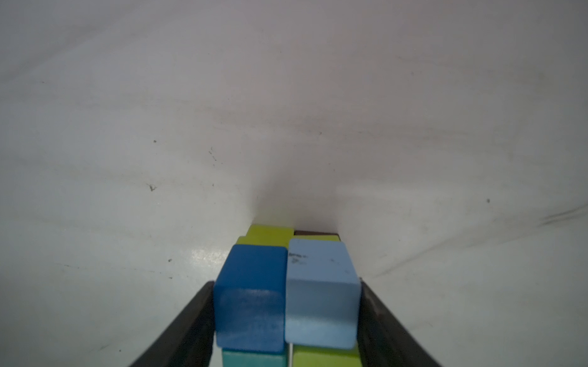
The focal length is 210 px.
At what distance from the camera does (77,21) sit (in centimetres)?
11.6

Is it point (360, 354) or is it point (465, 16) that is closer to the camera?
point (360, 354)

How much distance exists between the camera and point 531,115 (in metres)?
0.124

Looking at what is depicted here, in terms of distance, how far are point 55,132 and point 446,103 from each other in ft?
0.813

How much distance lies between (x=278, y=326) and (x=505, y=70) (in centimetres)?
16.9

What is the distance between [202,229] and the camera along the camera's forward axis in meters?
0.148

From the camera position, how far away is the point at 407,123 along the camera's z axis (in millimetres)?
127

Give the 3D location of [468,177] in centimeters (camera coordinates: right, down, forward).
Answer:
(10.6, -0.4, 13.3)

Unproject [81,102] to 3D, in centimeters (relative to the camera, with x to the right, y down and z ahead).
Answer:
(-13.7, -4.9, 12.7)

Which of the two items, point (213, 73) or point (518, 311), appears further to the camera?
point (518, 311)

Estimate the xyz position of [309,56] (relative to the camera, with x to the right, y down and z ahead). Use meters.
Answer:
(0.009, -0.068, 0.119)

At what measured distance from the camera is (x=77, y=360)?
18.3 cm

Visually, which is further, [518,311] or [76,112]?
[518,311]

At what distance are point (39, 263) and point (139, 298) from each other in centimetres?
8.3

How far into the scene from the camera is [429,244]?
145mm

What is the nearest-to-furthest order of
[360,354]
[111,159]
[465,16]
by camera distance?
[360,354] < [465,16] < [111,159]

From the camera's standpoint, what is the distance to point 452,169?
0.435 feet

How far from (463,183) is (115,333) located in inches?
11.00

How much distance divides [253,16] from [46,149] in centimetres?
16.3

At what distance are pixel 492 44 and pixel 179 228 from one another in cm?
21.5

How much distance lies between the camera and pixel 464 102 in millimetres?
123

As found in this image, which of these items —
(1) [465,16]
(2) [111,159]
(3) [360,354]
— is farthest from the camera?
(2) [111,159]

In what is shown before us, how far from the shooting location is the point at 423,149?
0.427ft
